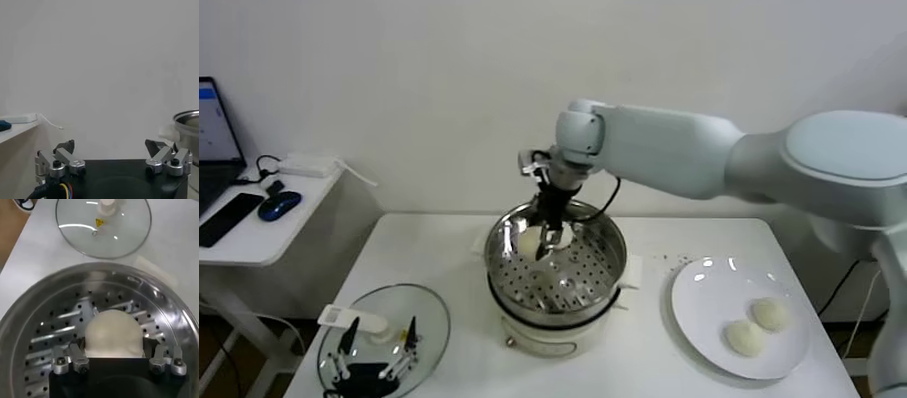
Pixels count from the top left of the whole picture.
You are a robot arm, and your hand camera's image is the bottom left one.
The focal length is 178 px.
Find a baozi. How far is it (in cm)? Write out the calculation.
Location: (113, 334)
Edges: (85, 333), (142, 333)
Span in pixels = 142 - 85 = 57 px
Real span ≈ 7.6 cm
Depth = focal length * real span / span in pixels = 178 * 7.6 / 57 = 23.7 cm
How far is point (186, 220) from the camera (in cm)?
55.9
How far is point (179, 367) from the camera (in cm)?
14.7
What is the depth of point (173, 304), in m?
0.26
